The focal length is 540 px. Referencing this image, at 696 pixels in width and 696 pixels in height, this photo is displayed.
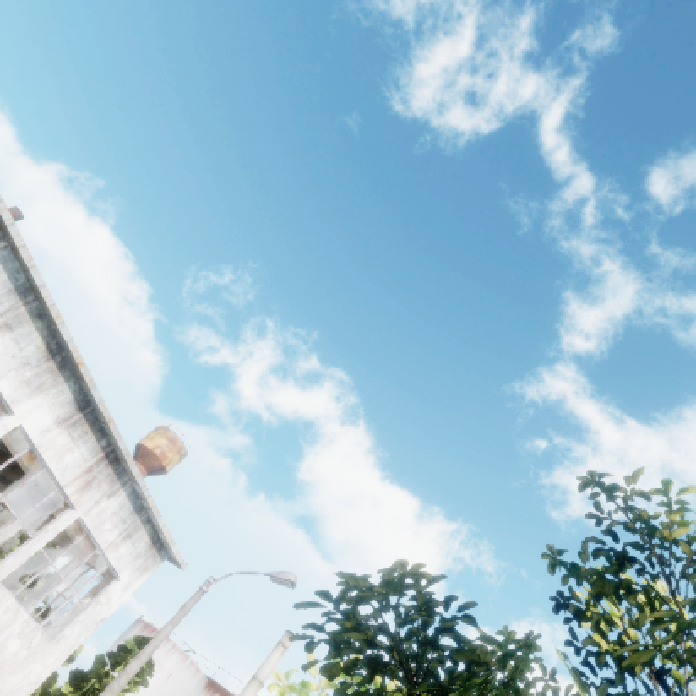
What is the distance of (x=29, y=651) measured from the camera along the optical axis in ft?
58.9

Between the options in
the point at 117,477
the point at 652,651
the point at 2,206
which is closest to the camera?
the point at 652,651

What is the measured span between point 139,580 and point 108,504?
4.08 meters

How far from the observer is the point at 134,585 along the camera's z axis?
2093cm

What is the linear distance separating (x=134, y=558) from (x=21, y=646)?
4035 mm

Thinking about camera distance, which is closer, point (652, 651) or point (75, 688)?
point (652, 651)

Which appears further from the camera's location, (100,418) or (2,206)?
(100,418)

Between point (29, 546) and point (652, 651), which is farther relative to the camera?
point (29, 546)

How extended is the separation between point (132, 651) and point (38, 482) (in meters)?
31.2

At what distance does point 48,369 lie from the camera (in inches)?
634

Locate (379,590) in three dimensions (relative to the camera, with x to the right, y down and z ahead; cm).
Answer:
(22, 155, 339)

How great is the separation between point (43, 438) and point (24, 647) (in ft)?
23.1

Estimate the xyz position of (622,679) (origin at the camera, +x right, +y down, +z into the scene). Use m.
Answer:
(1.77, 2.13, 3.24)

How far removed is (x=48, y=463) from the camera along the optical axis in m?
16.8

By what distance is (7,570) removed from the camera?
16.7 meters

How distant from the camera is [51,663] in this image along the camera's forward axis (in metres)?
18.8

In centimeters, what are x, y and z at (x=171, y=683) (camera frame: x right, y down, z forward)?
(-2179, 4270, 6972)

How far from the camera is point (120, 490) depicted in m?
19.3

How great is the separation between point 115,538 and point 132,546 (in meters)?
0.99

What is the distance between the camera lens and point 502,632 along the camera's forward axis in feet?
20.3

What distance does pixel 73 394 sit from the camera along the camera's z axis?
16.9 m

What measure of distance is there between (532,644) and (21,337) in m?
15.5

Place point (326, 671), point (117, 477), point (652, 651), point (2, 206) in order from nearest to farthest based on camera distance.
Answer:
point (652, 651) < point (326, 671) < point (2, 206) < point (117, 477)
